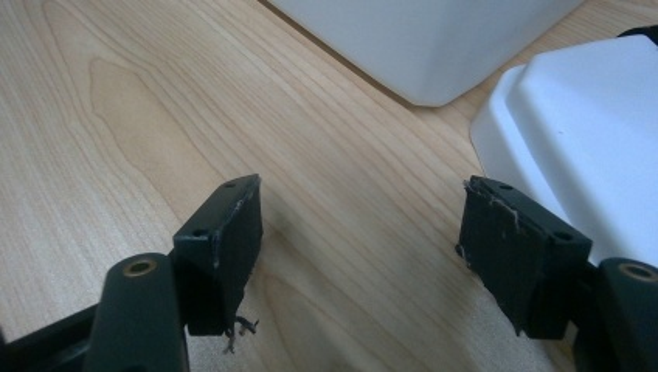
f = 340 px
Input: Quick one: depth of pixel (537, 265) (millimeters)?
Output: Around 64mm.
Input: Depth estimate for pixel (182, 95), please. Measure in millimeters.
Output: It's about 138mm away.
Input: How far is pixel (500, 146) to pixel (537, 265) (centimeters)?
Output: It comes to 5.4cm.
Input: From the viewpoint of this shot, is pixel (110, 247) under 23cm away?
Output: Yep
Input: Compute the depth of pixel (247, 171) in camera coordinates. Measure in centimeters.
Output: Maybe 12.0cm.
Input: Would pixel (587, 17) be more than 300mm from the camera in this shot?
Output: Nope
